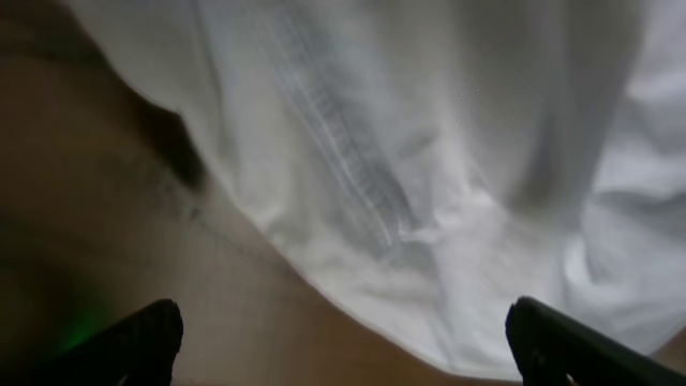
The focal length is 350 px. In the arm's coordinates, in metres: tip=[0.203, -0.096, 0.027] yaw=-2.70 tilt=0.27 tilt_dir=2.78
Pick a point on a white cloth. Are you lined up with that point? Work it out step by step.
White cloth: at (440, 138)
Where the gripper would land: (323, 221)
Gap right in the image ≈ 0.038 m
Gap up in the image ≈ 0.032 m
Image right, in the arm's axes = (cos(yaw), sin(yaw)) = (cos(-2.70), sin(-2.70)) = (-0.904, -0.427)
Image up, in the arm's axes = (-sin(yaw), cos(yaw)) = (0.427, -0.904)
Move = gap right * image right + gap up * image up = 0.038 * (-0.904, -0.427) + 0.032 * (0.427, -0.904) = (-0.021, -0.045) m
Target = tip + move = (0.203, -0.096) + (-0.021, -0.045) = (0.182, -0.141) m
Length of the move = sqrt((-0.021)^2 + (-0.045)^2) = 0.050 m
Lined up (within 0.02 m)? 0.050 >= 0.02, so no
